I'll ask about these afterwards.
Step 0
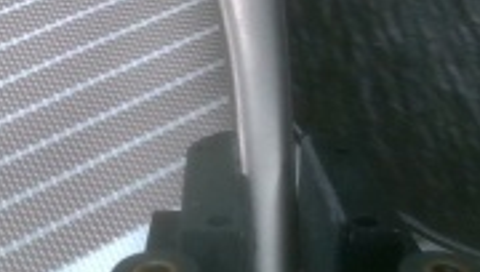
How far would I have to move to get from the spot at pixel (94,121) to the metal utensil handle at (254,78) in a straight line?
8.9 centimeters.

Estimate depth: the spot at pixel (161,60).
19.3 centimeters.

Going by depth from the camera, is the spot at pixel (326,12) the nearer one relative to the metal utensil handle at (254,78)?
No.

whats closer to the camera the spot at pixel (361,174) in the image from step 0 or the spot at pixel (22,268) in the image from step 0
The spot at pixel (361,174) in the image from step 0.

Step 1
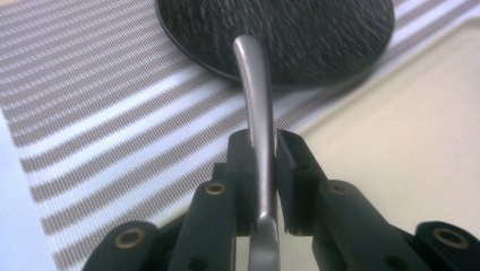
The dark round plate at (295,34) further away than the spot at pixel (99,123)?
Yes.

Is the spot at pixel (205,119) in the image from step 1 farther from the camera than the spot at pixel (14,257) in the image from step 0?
Yes.

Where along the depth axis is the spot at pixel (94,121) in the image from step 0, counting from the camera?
18.1 centimeters.

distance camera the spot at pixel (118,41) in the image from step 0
19.4 centimeters.

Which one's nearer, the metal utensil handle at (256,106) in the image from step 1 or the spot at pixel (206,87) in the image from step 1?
The metal utensil handle at (256,106) in the image from step 1.

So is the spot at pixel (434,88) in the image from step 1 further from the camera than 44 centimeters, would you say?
No.

